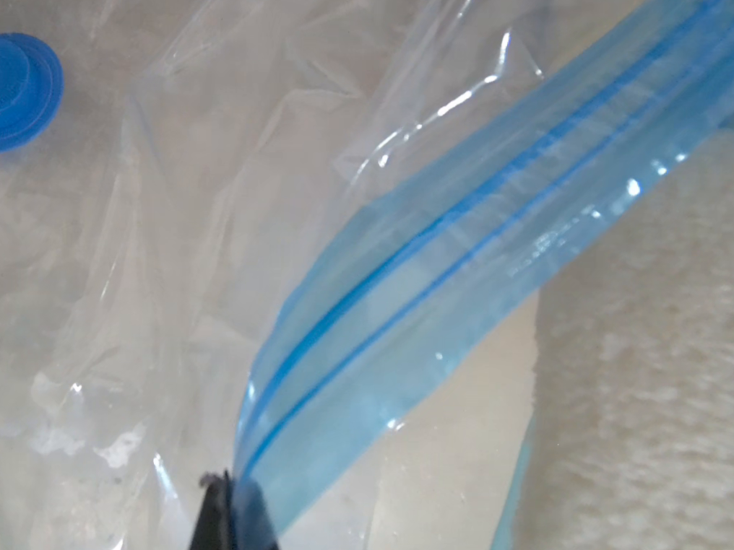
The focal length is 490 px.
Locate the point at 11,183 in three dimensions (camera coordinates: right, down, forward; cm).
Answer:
(-16.4, -3.9, 19.0)

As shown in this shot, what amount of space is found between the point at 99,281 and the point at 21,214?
4.7cm

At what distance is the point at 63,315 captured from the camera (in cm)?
20.8

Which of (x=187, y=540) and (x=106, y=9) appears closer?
(x=106, y=9)

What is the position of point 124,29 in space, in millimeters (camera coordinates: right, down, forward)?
(-118, -114, 210)

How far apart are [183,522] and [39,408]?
0.093 meters

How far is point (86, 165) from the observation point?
0.206m

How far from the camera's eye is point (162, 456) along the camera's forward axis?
238mm

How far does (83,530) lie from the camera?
0.222 metres

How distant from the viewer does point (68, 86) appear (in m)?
0.199

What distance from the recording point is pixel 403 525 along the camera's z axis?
319 mm

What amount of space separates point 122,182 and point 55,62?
2.40 inches

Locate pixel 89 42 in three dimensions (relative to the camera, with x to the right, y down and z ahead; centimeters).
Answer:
(-13.3, -10.5, 20.2)

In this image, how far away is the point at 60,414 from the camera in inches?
8.32

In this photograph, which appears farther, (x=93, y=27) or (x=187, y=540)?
(x=187, y=540)

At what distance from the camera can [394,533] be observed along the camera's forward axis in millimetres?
315

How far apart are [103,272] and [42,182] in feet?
0.163

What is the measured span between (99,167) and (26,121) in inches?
1.48

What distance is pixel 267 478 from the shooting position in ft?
0.623

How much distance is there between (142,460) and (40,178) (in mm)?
142
